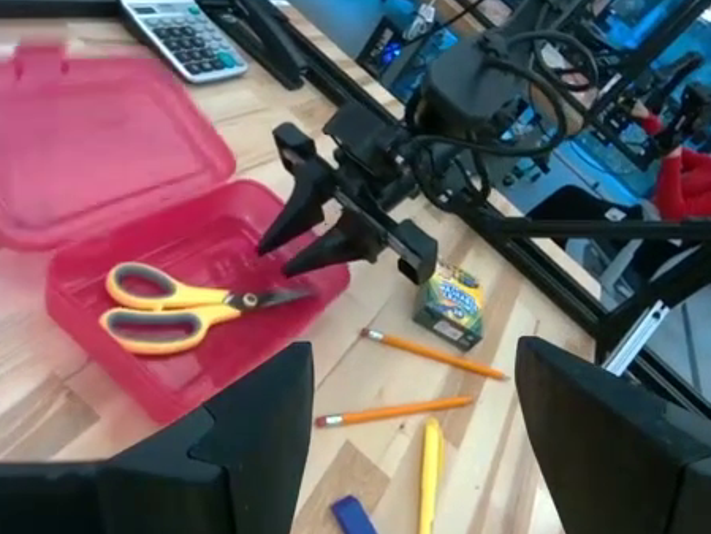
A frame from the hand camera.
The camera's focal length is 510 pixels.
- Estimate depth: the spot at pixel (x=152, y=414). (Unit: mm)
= 323
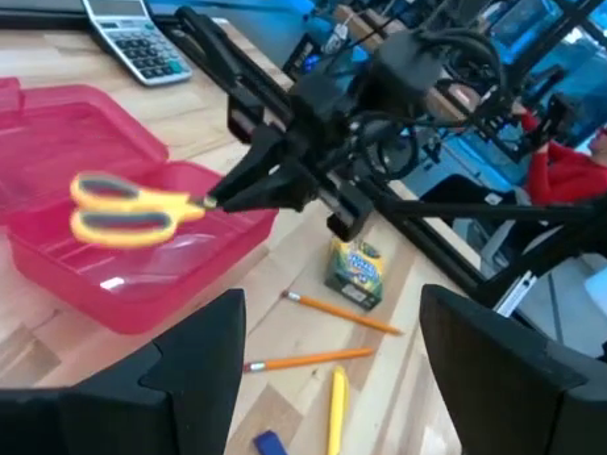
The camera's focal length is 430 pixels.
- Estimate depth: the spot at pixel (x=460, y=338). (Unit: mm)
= 85
